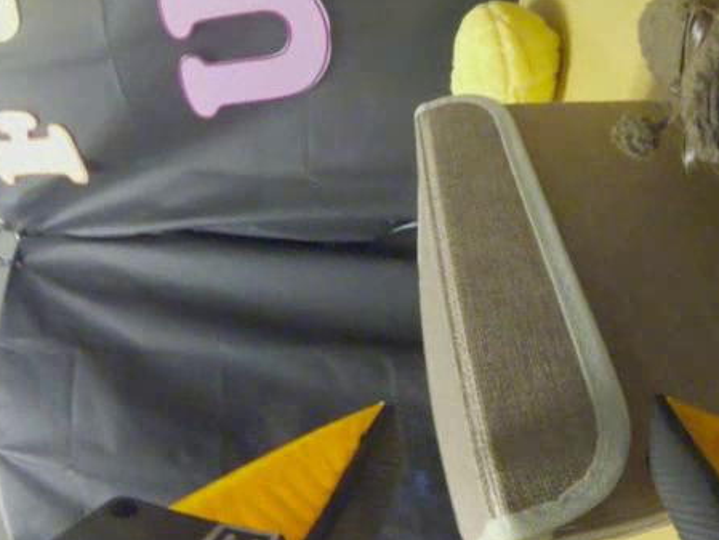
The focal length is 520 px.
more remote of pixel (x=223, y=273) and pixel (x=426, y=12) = pixel (x=223, y=273)
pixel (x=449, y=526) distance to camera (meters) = 0.872
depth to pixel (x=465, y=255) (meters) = 0.187
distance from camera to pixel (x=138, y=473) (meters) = 1.007
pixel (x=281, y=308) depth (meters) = 1.195
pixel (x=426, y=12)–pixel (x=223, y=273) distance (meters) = 0.810
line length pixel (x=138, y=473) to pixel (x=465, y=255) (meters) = 1.119
